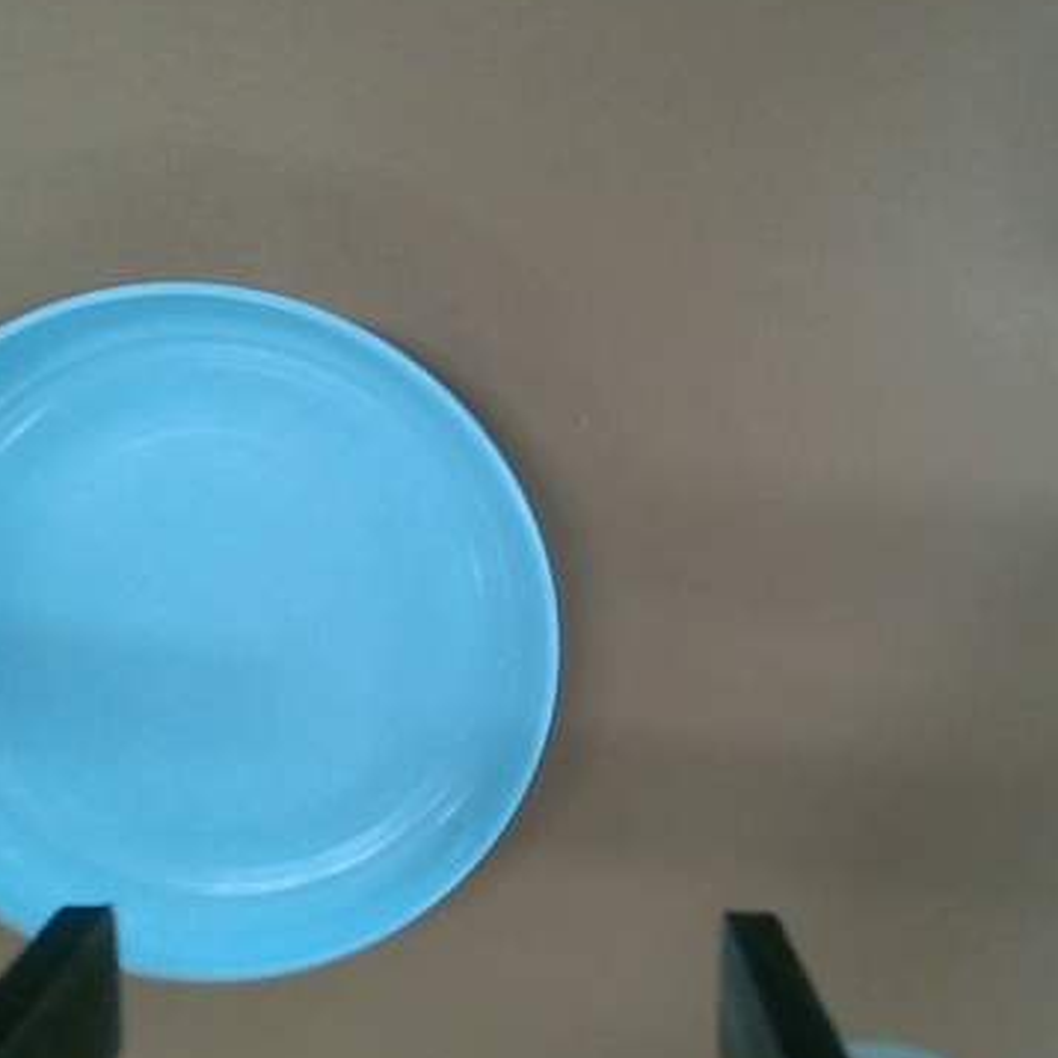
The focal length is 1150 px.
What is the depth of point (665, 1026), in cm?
36.4
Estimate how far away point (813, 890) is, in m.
0.355
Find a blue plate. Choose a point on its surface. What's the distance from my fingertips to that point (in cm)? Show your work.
Where the fingertips would meet: pixel (429, 950), depth ≈ 16.4 cm
Blue plate: pixel (191, 603), depth ≈ 32.9 cm
Forward = object depth - fingertip depth = 32.9 - 16.4 = 16.5 cm
Right of the fingertips ≈ -7.9 cm
Down from the fingertips ≈ -3.9 cm
Total distance = √(forward² + right² + down²) = √(16.5² + (-7.9)² + (-3.9)²) = 18.7 cm
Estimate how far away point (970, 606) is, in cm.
33.9
